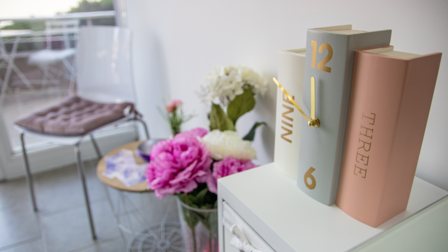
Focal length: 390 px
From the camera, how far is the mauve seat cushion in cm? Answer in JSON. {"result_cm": 149.4}
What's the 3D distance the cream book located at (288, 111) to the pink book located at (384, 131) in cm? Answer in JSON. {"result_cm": 17.0}
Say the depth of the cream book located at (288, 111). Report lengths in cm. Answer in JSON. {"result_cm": 61.0}
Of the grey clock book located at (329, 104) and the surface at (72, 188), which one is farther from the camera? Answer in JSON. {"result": "surface at (72, 188)"}
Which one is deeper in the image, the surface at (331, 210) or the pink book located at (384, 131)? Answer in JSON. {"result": "surface at (331, 210)"}
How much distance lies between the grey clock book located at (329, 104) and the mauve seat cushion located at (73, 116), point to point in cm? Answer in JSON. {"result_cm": 121.5}
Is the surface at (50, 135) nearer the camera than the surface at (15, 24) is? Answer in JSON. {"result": true}
